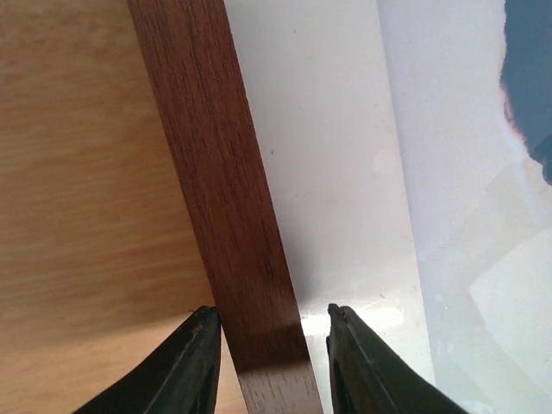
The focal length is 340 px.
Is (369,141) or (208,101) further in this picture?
(369,141)

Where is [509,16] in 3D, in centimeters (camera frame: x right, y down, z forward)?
(7.5, -6.0, 10.7)

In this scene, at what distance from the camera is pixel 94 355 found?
0.103 metres

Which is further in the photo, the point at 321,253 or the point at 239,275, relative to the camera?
the point at 321,253

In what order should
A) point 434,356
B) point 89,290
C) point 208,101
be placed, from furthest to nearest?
point 434,356 → point 89,290 → point 208,101

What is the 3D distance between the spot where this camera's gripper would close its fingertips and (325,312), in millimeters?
25

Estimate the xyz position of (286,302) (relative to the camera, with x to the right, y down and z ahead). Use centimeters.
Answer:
(0.4, 2.6, 9.0)

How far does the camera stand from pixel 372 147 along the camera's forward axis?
0.106 metres

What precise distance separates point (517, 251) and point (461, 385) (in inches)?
2.21

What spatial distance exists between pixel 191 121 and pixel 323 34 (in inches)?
1.88

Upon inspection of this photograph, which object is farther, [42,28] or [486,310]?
[486,310]

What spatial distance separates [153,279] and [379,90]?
0.090m

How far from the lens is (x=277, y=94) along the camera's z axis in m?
0.097

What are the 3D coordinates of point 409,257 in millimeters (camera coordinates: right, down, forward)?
(47, 18, 115)

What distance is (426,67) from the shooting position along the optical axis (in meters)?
0.104

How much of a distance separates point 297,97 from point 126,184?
0.055 meters

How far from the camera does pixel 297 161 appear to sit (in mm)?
102

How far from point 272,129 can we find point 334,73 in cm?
2.5

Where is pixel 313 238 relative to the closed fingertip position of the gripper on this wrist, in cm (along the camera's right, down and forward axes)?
(1.2, -2.3, 1.2)

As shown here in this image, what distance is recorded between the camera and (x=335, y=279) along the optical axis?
0.111 m

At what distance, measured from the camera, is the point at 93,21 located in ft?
0.289

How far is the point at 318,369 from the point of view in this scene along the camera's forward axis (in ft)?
0.385

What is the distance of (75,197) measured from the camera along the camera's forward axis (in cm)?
9.4

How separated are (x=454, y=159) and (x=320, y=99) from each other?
0.167 ft

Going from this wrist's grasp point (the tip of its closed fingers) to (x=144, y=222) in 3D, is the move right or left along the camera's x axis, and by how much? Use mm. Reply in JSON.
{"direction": "left", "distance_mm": 38}

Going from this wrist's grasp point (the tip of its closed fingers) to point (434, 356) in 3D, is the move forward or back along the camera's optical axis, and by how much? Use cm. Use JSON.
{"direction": "forward", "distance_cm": 3.0}

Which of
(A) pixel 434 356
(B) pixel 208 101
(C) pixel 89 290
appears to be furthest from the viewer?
(A) pixel 434 356
